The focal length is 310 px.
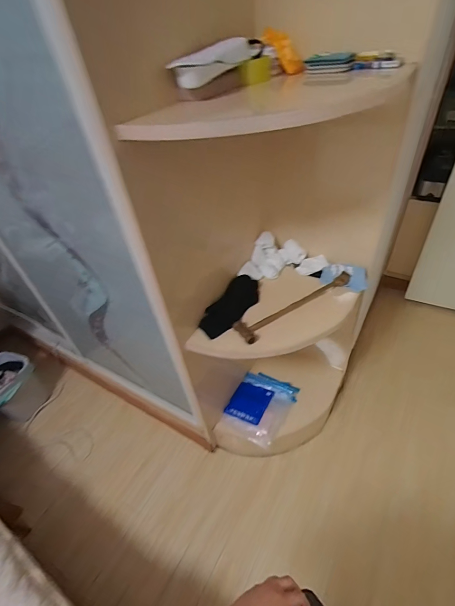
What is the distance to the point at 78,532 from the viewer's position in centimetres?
131.9

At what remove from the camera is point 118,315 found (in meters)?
1.316

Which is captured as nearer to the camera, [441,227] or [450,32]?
[450,32]

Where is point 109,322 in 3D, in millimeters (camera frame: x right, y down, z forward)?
(-500, 86, 1320)

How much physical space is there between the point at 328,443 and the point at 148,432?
907mm

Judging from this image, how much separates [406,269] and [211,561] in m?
1.838

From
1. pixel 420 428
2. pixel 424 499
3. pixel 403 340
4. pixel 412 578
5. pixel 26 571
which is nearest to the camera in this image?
pixel 26 571

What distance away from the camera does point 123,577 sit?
3.903 feet

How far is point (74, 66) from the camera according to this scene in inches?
19.90

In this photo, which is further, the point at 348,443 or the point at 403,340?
the point at 403,340

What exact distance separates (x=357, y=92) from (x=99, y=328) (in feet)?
4.049

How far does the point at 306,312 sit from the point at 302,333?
0.079 meters

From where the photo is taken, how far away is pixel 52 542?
1.296 meters

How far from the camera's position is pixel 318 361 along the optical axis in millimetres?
1531

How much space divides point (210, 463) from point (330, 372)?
71.6 cm

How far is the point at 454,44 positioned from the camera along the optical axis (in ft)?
4.282

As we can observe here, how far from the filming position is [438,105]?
147.4cm

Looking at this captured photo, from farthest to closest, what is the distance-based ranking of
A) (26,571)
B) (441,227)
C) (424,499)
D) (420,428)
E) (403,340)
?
(403,340) → (441,227) → (420,428) → (424,499) → (26,571)

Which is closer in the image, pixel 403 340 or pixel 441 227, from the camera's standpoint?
pixel 441 227

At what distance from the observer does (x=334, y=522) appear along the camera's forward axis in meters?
1.208

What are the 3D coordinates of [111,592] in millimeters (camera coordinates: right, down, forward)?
(-438, 1097, 1163)

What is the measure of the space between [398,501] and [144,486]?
3.589 ft

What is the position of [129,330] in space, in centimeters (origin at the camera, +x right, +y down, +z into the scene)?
(-44.1, 12.6, 140.8)
